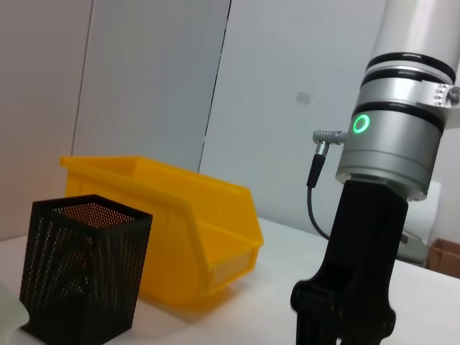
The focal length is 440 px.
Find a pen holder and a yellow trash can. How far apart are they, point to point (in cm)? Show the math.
Pen holder: pixel (87, 241), depth ≈ 33.4 cm
Yellow trash can: pixel (181, 197), depth ≈ 43.1 cm
Gap across the image ≈ 6.8 cm
Depth gap = 43.1 - 33.4 = 9.7 cm
Straight-line distance = sqrt(gap across the image^2 + depth gap^2) = sqrt(6.8^2 + 9.7^2) = 11.8 cm
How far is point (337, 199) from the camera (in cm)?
89.9
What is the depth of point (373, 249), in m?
0.279
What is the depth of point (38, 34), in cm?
52.3
